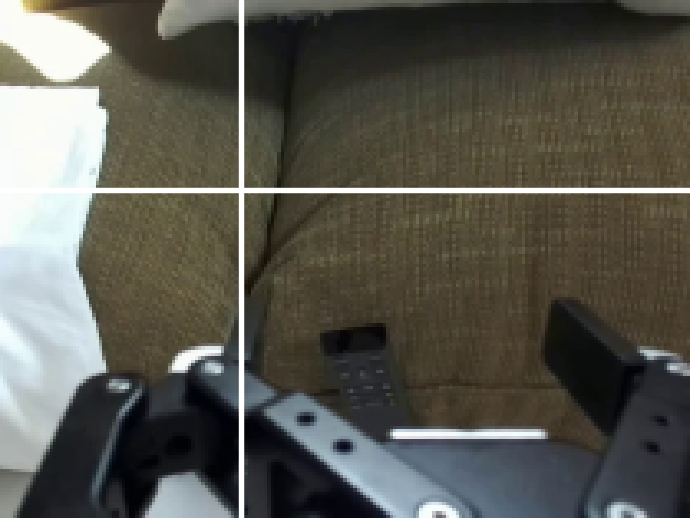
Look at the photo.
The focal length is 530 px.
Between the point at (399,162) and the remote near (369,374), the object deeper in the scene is the point at (399,162).
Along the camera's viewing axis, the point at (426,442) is 3.8in out.
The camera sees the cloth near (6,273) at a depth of 14.7in.
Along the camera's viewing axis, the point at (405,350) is 15.4in out.
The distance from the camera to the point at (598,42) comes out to 17.5in.
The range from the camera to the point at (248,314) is 5.5in.
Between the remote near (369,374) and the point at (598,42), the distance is 12.8in.
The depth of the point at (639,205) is 15.0in.
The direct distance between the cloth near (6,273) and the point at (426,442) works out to 15.2in.
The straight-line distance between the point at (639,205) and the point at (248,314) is 13.2in.
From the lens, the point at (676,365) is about 4.8in away.
